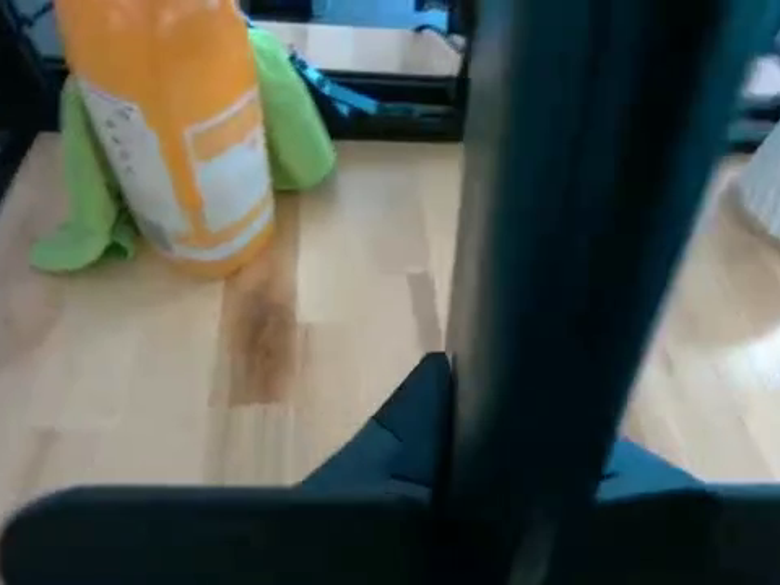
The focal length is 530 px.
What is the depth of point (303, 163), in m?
0.378
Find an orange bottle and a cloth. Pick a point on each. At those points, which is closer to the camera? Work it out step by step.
Orange bottle: pixel (160, 51), depth ≈ 23.0 cm
Cloth: pixel (95, 236), depth ≈ 31.7 cm
Comparison: 23.0 < 31.7
Answer: orange bottle
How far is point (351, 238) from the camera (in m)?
0.379
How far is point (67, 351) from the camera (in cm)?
29.8
